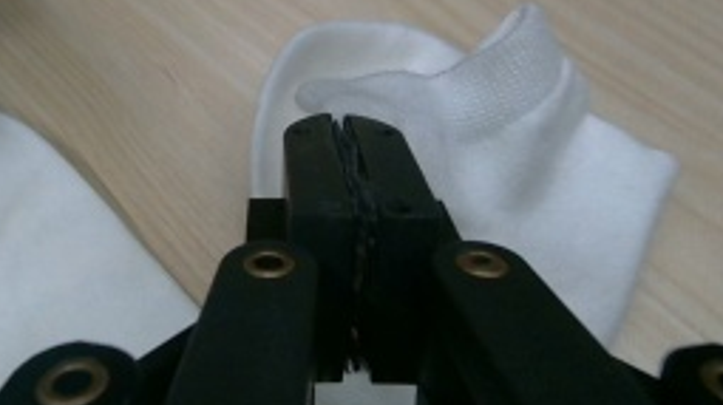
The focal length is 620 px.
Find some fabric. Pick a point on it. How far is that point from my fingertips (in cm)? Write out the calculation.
Where the fingertips would meet: pixel (331, 162), depth ~ 11.2 cm
Fabric: pixel (548, 182), depth ~ 15.5 cm
Forward = object depth - fingertip depth = 15.5 - 11.2 = 4.3 cm
Right of the fingertips ~ 5.8 cm
Down from the fingertips ~ 0.8 cm
Straight-line distance = sqrt(forward**2 + right**2 + down**2) = sqrt(4.3**2 + 5.8**2 + 0.8**2) = 7.3 cm
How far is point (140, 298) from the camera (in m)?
0.139
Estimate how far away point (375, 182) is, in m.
0.085
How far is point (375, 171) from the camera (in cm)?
8.8
